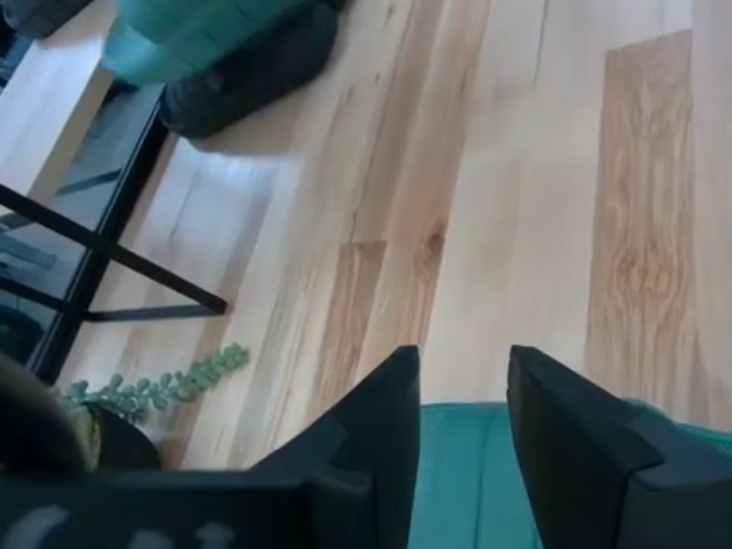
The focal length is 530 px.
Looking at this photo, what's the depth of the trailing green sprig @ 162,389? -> 0.389 metres.
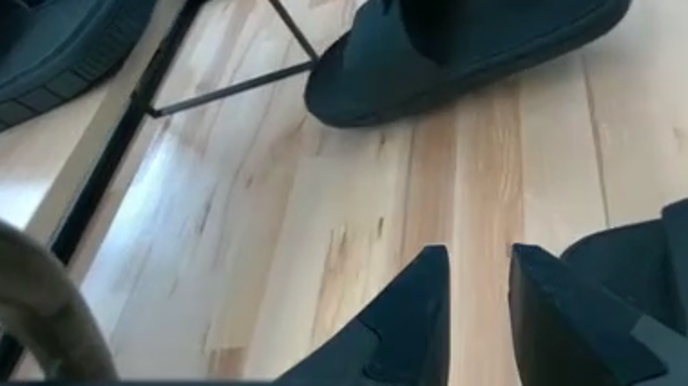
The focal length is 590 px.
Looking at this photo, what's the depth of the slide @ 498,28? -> 0.345 metres.
